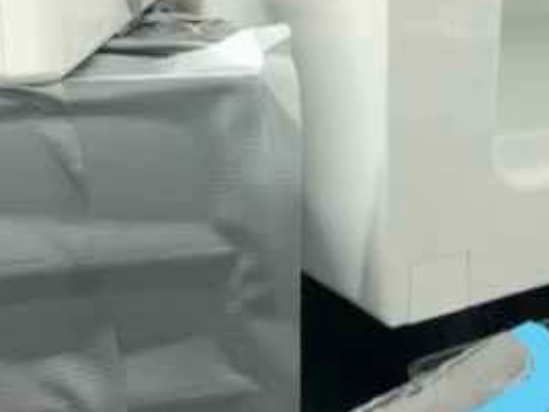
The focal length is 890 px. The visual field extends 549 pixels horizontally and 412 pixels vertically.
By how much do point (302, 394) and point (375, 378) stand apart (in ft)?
0.072

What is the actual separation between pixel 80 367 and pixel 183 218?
4.2 cm

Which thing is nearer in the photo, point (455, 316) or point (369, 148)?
point (369, 148)

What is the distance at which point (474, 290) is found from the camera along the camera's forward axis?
0.230 meters

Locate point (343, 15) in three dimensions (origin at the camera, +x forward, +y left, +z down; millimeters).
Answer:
(214, -16, -45)

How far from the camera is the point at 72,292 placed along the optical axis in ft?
0.663

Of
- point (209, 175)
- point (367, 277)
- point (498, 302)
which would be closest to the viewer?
point (209, 175)

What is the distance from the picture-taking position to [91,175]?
19.4 centimetres

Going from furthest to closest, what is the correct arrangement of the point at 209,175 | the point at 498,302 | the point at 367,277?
the point at 498,302 > the point at 367,277 > the point at 209,175

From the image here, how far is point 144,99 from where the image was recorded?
0.190 meters

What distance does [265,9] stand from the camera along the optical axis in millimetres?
247

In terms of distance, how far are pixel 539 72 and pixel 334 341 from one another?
0.544 ft

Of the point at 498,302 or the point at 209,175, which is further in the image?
the point at 498,302

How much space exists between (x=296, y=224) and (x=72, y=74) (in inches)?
2.18

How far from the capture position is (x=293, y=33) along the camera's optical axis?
233 mm

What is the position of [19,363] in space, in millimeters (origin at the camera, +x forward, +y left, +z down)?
(206, 54, 35)

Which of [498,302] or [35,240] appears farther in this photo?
[498,302]

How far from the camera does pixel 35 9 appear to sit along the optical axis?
182mm

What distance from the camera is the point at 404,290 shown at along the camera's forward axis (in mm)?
220

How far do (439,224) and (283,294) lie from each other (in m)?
0.044

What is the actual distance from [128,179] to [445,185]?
7.6 cm

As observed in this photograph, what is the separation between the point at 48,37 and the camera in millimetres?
184

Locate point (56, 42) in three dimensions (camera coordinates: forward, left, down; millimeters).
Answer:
(186, 42, -32)
